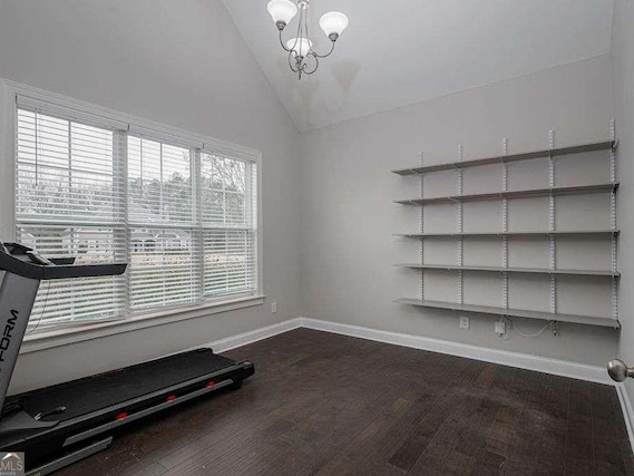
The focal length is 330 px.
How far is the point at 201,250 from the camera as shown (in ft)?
11.6

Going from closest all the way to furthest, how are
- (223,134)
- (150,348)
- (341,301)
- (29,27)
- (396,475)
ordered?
1. (396,475)
2. (29,27)
3. (150,348)
4. (223,134)
5. (341,301)

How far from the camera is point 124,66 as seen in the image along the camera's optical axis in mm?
2859

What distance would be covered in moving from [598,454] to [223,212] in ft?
11.8

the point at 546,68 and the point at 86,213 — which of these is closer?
the point at 86,213

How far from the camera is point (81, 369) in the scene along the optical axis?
8.43 ft

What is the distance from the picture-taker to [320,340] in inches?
162

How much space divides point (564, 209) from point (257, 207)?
3174 mm

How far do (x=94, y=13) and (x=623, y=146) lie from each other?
4176 millimetres

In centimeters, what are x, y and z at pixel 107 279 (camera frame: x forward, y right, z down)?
(279, -178, 35)

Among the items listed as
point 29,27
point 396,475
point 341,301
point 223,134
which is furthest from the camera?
point 341,301

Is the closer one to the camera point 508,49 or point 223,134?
point 508,49

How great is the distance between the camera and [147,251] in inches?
121

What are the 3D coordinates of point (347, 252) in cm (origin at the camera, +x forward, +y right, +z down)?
(442, 39, 19)

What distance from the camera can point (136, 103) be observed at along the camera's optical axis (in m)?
2.95

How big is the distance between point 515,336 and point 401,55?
10.1 ft

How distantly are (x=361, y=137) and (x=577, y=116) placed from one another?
2.18 metres

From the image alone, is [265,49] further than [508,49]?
Yes

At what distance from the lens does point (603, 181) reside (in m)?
2.91

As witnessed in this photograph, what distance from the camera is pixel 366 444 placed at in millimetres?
2054

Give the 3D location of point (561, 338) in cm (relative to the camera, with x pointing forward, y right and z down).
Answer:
(310, 223, 92)

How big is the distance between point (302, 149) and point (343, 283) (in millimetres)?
2008

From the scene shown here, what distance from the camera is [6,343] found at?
1590mm
